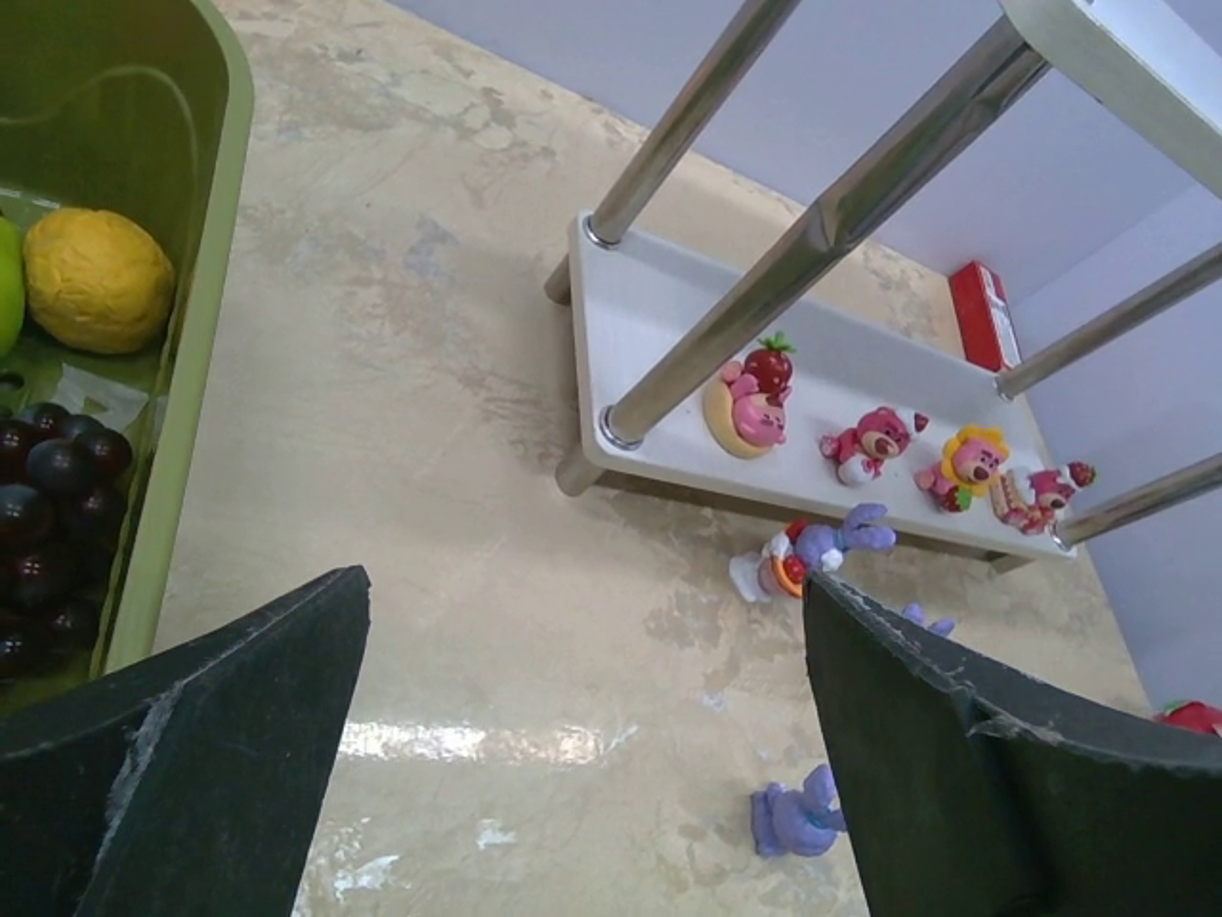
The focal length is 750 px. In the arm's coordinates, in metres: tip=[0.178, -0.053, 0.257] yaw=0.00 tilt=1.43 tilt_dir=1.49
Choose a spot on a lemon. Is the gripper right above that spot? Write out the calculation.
Lemon: pixel (100, 276)
Where the gripper would land: (320, 782)
Error right in the image ≈ -0.140 m
Error up in the image ≈ 0.172 m
Image right, in the arm's axes = (cos(yaw), sin(yaw)) = (cos(0.00), sin(0.00)) = (1.000, 0.000)
Image up, in the arm's axes = (-sin(yaw), cos(yaw)) = (0.000, 1.000)
Move = error right × image right + error up × image up = -0.140 × (1.000, 0.000) + 0.172 × (0.000, 1.000) = (-0.140, 0.172) m
Goal = tip + move = (0.178, -0.053) + (-0.140, 0.172) = (0.038, 0.119) m
Distance to move = √((-0.140)² + 0.172²) = 0.222 m
Lined up (within 0.02 m)? 0.222 ≥ 0.02, so no
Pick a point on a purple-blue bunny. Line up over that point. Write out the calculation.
Purple-blue bunny: pixel (795, 822)
Where the gripper would land: (320, 782)
Error right in the image ≈ 0.243 m
Error up in the image ≈ -0.007 m
Image right, in the arm's axes = (cos(yaw), sin(yaw)) = (cos(0.00), sin(0.00)) = (1.000, 0.000)
Image up, in the arm's axes = (-sin(yaw), cos(yaw)) = (0.000, 1.000)
Move = error right × image right + error up × image up = 0.243 × (1.000, 0.000) + (-0.007) × (0.000, 1.000) = (0.243, -0.007) m
Goal = tip + move = (0.178, -0.053) + (0.243, -0.007) = (0.421, -0.060) m
Distance to move = √(0.243² + (-0.007)²) = 0.243 m
Already lined up (within 0.02 m)? 0.243 ≥ 0.02, so no
